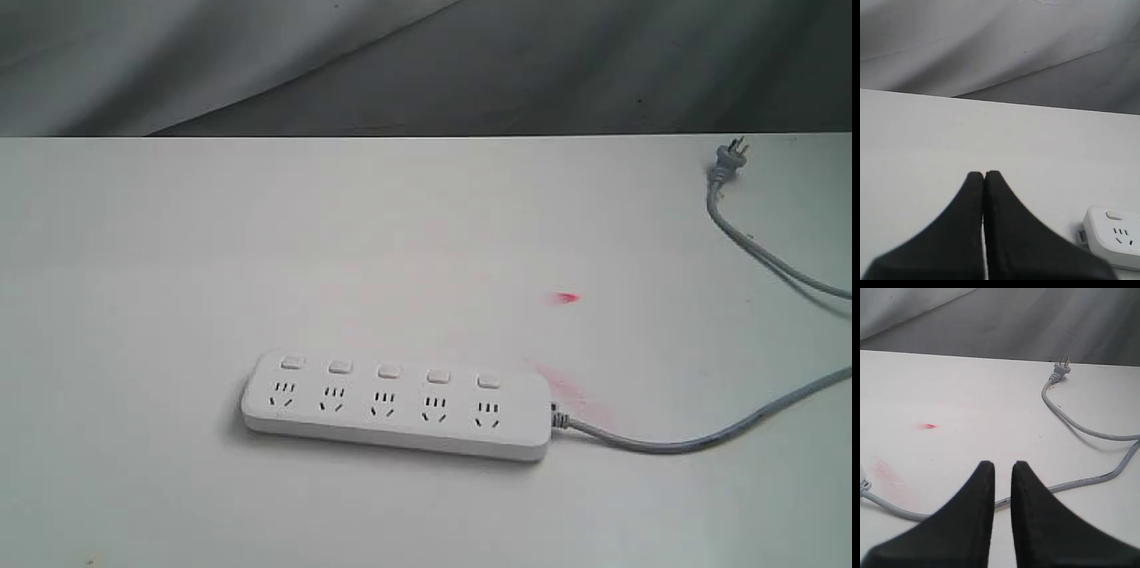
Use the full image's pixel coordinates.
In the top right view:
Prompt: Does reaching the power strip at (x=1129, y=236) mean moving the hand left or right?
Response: Right

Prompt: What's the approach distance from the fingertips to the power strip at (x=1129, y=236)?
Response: About 161 millimeters

